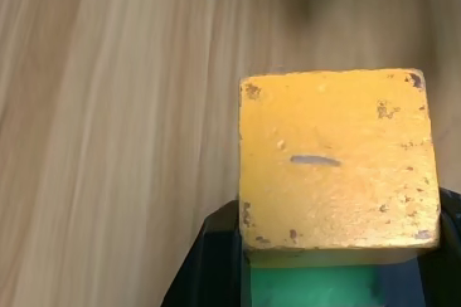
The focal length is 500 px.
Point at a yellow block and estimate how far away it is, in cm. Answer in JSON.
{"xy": [338, 181], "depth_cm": 11.1}
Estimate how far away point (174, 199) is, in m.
0.24
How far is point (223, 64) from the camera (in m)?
0.26
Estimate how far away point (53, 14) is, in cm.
28.5
